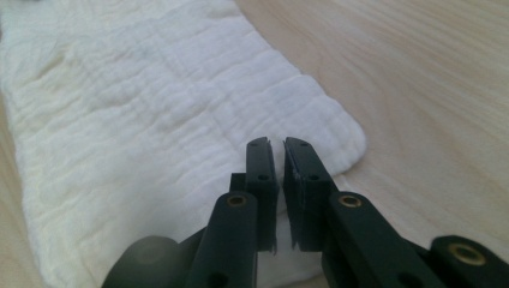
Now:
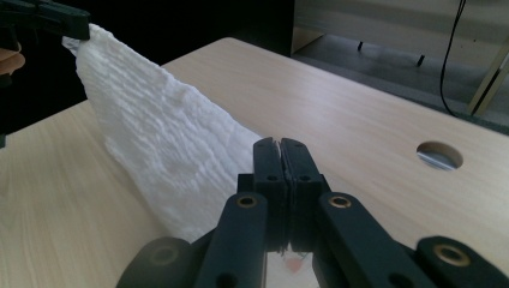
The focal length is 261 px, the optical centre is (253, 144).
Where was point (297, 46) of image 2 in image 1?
out of view
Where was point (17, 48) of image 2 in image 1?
out of view
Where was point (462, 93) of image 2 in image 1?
out of view
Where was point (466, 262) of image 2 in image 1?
on the gripper
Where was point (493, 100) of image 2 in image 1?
out of view
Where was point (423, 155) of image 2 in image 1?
out of view
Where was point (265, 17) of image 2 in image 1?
out of view
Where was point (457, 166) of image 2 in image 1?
out of view
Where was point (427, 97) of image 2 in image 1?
out of view
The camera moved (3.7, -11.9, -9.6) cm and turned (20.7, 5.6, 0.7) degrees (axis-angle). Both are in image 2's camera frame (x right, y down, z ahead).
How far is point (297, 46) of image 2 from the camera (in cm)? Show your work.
Same point in image 1: out of view, so can't triangulate
Estimated depth ≈ 188.3 cm
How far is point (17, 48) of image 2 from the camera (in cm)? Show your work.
Same point in image 1: out of view, so can't triangulate
Estimated depth ≈ 26.3 cm
